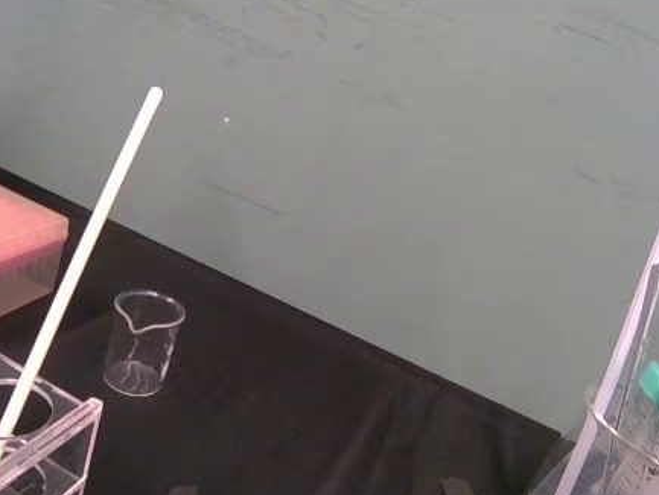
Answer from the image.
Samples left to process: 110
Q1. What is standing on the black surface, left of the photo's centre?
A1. It is a small, empty beaker with a pouring lip.

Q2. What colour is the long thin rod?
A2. The rod is white.

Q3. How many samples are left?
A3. 110 samples

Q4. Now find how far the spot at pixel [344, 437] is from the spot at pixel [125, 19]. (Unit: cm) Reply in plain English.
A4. Close to 63.3cm.

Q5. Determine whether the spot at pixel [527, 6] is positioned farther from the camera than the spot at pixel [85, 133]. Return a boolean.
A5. false

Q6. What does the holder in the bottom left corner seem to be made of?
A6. It seems to be made of clear plastic.

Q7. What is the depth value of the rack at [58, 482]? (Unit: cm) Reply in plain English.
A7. Depth: 21.8cm.

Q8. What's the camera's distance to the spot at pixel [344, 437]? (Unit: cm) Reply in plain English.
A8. Around 36.6cm.

